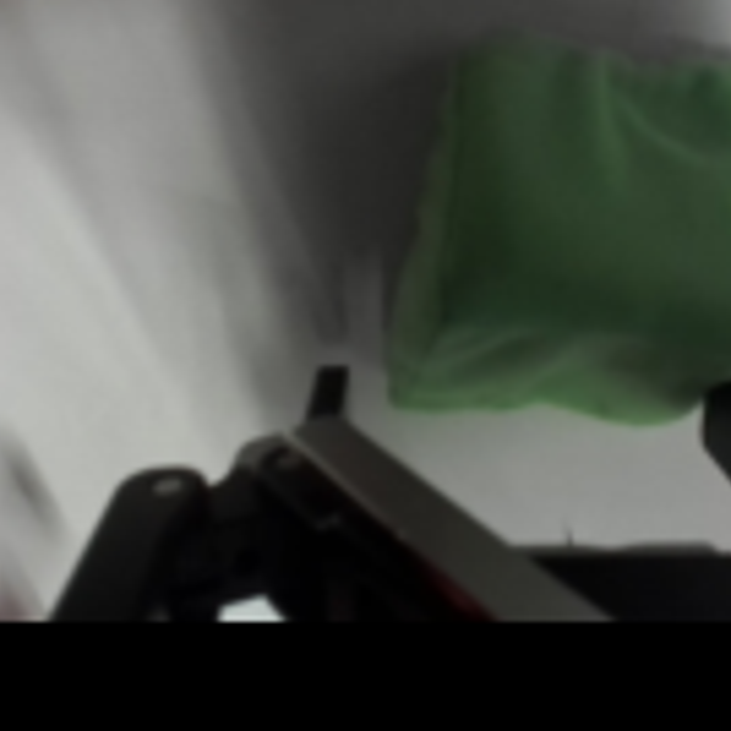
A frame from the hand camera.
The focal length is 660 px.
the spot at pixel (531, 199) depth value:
115 mm
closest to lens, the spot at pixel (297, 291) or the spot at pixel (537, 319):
the spot at pixel (537, 319)
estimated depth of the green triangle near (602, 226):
116 mm
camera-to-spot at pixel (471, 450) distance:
187 mm
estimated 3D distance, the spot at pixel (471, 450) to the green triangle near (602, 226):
87 mm
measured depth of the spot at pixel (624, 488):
191 mm
